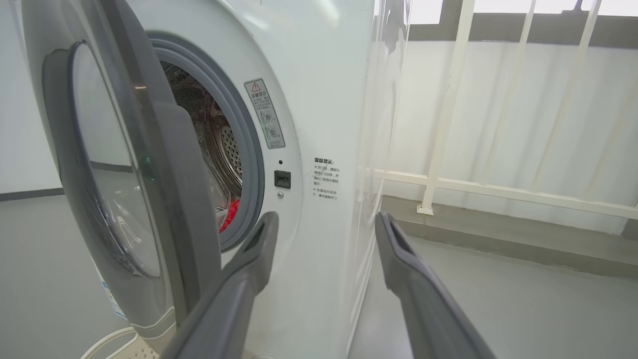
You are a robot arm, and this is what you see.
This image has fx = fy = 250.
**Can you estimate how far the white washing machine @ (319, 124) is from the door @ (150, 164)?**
156 millimeters

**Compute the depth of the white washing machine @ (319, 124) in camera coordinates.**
249 millimeters

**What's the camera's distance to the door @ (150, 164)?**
136 millimeters

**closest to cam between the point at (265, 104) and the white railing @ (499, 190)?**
The point at (265, 104)

